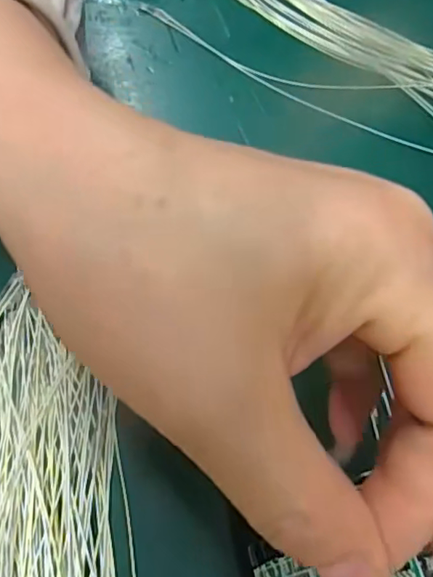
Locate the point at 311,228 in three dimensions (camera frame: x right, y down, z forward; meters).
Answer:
(0.017, -0.011, 0.095)

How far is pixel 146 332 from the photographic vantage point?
9.6 cm

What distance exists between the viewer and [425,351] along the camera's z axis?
0.098 metres

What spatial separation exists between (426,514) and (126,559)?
10.9 centimetres

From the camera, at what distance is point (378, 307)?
9.7 cm

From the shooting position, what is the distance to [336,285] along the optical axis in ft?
0.318

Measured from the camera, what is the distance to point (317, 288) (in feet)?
0.321

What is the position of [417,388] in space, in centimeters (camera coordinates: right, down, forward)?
(3.8, 1.8, 10.3)

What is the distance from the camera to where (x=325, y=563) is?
4.29 inches

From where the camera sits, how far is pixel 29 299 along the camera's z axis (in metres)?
0.202

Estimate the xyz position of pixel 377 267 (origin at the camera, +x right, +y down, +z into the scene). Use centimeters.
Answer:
(2.9, -0.4, 9.6)

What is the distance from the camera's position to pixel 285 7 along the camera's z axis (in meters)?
0.268

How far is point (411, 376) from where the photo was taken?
0.102 metres
